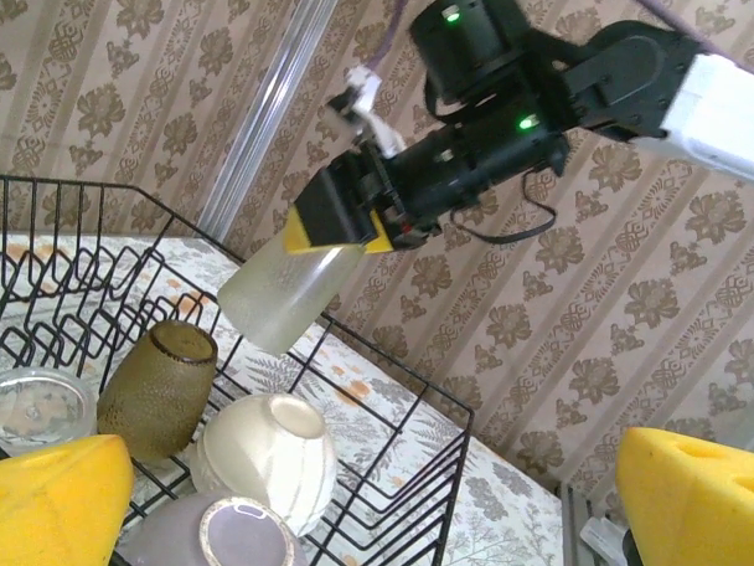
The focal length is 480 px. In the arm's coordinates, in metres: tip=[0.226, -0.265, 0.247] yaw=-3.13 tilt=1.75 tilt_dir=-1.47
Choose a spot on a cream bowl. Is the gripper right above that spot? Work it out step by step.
Cream bowl: pixel (270, 452)
Where the gripper would land: below the picture
Gap right in the picture ≈ 0.004 m
Gap up in the picture ≈ 0.207 m
Picture right, in the arm's axes = (cos(yaw), sin(yaw)) = (cos(-3.13), sin(-3.13)) = (-1.000, -0.012)
Picture up, in the arm's axes = (-sin(yaw), cos(yaw)) = (0.012, -1.000)
Move = gap right * picture right + gap up * picture up = 0.004 * (-1.000, -0.012) + 0.207 * (0.012, -1.000) = (-0.002, -0.207) m
Target = tip + move = (0.226, -0.265) + (-0.002, -0.207) = (0.224, -0.472) m
Length of the move = sqrt((-0.002)^2 + (-0.207)^2) = 0.207 m
Lined up (within 0.02 m)? 0.207 >= 0.02, so no
